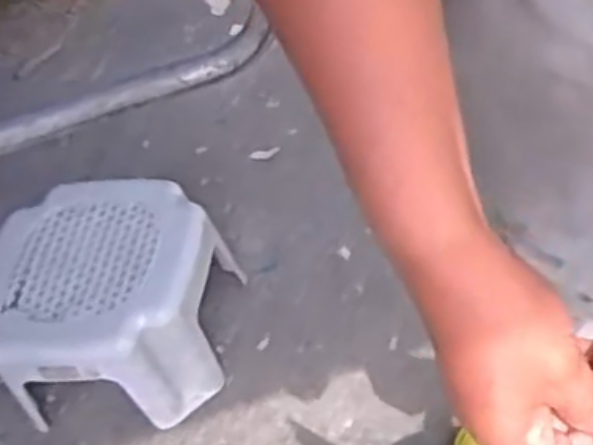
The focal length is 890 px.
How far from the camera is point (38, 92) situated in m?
1.71

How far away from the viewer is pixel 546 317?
0.39 metres

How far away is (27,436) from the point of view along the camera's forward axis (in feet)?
4.02

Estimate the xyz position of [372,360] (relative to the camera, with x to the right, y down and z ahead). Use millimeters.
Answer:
(105, 178, 1170)

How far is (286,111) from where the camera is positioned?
5.024ft

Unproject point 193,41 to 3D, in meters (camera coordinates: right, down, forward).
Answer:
(-0.183, -0.343, 1.745)

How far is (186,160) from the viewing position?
151.2 cm

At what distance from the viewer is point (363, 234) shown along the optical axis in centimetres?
131.1

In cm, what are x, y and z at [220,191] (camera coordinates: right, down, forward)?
(-10.9, -4.9, 144.8)

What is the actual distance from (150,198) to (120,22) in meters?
0.71

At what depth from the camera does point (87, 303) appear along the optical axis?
1.13 metres

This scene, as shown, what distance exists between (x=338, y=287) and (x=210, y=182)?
0.32 metres

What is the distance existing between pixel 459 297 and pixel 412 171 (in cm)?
6.0

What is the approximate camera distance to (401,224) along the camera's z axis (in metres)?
0.39

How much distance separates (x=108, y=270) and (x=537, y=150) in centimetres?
65.5

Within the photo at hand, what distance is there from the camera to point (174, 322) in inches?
43.98
